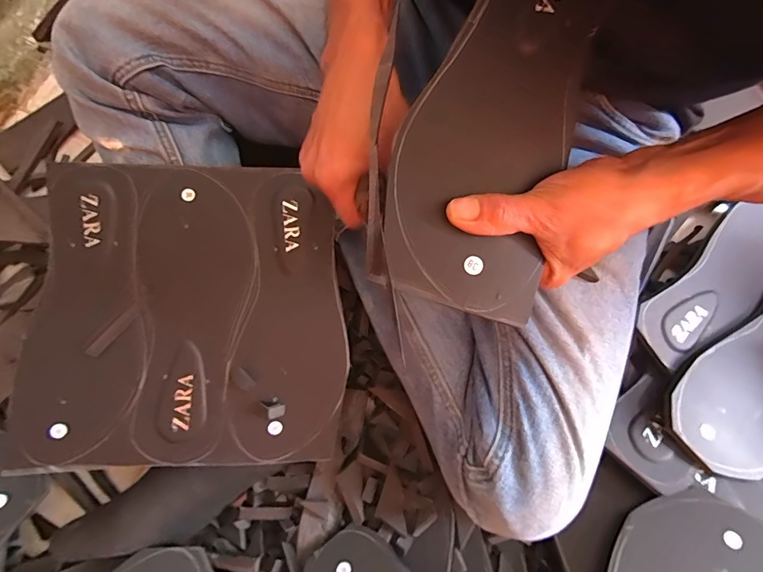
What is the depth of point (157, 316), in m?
0.357
